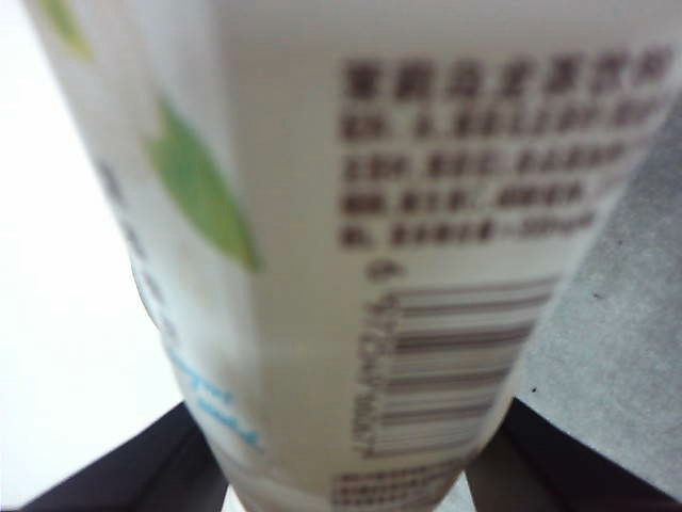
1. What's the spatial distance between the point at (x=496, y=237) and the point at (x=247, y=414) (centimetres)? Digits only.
4.0
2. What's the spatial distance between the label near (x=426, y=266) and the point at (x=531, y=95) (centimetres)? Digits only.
1.7
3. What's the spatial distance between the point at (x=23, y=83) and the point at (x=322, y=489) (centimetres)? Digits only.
50.4
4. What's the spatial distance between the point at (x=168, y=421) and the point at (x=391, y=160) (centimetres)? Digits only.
7.3
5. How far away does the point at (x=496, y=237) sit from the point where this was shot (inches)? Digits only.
1.8
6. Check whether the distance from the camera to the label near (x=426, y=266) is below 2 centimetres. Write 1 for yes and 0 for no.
0
